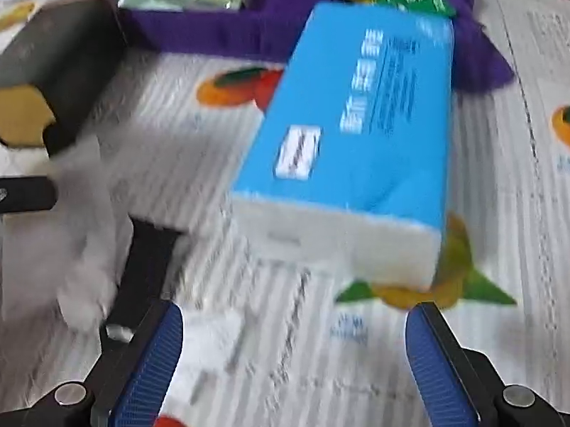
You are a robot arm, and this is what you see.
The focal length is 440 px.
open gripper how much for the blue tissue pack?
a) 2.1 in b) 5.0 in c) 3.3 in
c
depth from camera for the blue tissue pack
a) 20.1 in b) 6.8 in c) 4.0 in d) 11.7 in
b
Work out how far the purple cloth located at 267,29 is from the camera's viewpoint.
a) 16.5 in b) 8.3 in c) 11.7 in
c
